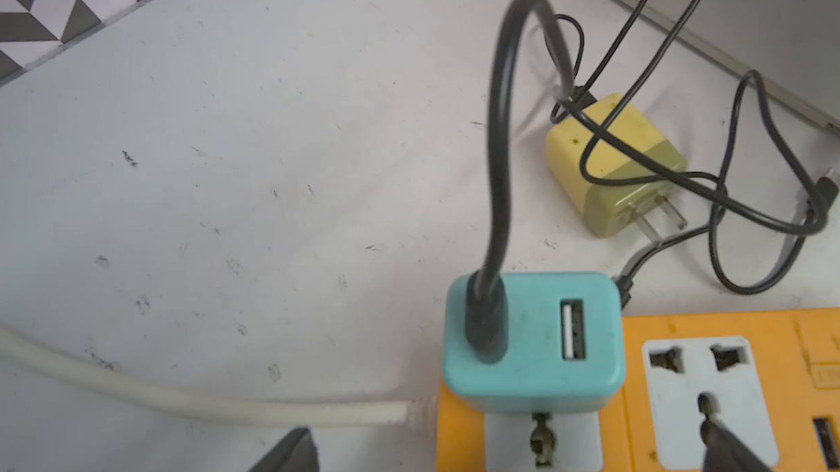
What's the z-distance of the charger plug located at (x=609, y=208) from the camera? (Unit: cm) No need to be exact. Leave out the unit.
Answer:
18
lateral offset of the teal charger located at (x=558, y=370) from the gripper fingers? (Unit: cm) No need to be exact. Leave out the unit. Positive means right.
Answer:
2
At what distance from the camera does the teal charger located at (x=558, y=370) appear? (Unit: cm) No need to be exact. Leave out the unit.
Answer:
11
